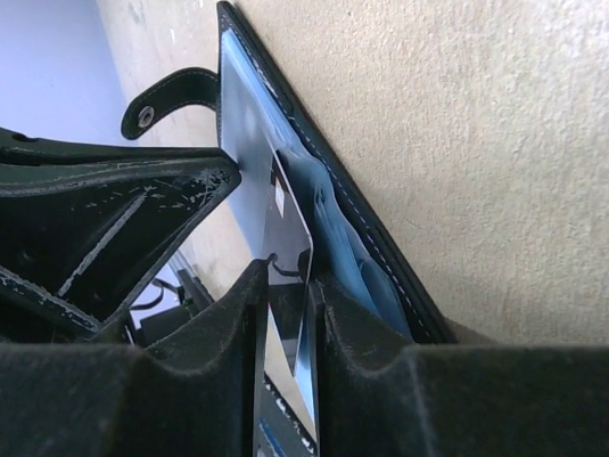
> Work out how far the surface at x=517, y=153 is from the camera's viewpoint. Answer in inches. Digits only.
2.8
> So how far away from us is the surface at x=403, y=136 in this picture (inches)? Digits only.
3.8
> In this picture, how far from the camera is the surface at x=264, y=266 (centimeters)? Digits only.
13.9
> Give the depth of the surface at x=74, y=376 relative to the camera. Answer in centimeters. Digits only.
3.3
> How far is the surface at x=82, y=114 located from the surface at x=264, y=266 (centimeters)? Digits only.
59.9
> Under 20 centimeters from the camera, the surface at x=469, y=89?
Yes
